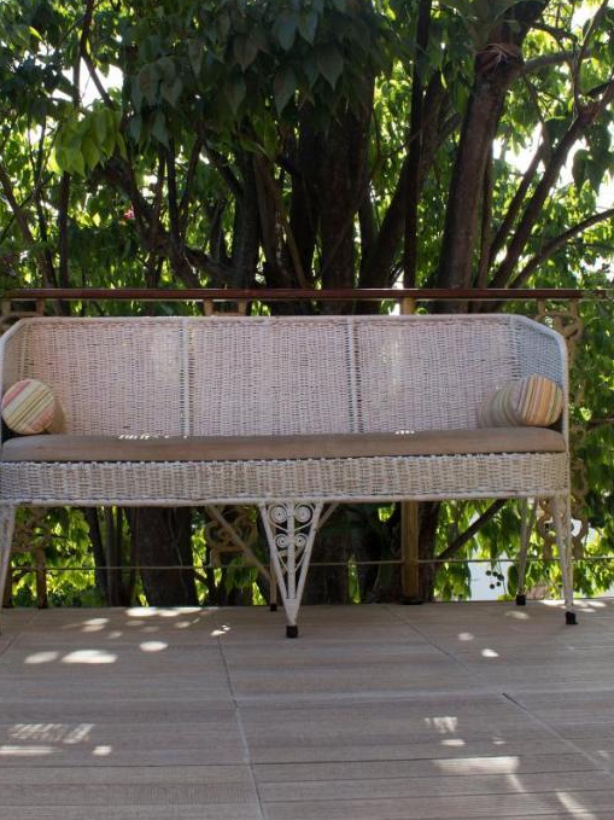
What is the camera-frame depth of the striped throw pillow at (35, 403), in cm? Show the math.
Edge pixels: (0, 413), (63, 413)
Physical span across the view ≈ 18.6 cm
Apparent span = 63 - 0 = 63 px
Focal length ≈ 1340 px
Depth = focal length × physical span / apparent span = 1340 × 18.6 / 63 = 395.6 cm
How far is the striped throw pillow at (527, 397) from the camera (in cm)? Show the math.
Edge pixels: (483, 402), (565, 404)
Physical span across the view ≈ 23.9 cm
Apparent span = √((565 - 483)² + (404 - 402)²) = 82 px
Depth = focal length × physical span / apparent span = 1340 × 23.9 / 82 = 390.6 cm
